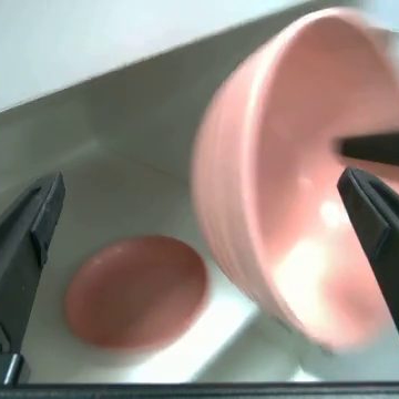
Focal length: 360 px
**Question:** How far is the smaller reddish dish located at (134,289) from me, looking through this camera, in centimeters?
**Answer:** 42.6 cm.

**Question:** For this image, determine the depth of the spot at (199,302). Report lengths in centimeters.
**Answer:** 40.8 cm.

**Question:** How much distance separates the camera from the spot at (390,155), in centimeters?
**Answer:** 21.9 cm.

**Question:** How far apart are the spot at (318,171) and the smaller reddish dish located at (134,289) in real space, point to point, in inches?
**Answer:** 10.4 in.

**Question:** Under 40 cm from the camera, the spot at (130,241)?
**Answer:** No.

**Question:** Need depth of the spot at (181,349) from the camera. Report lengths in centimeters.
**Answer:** 37.7 cm.

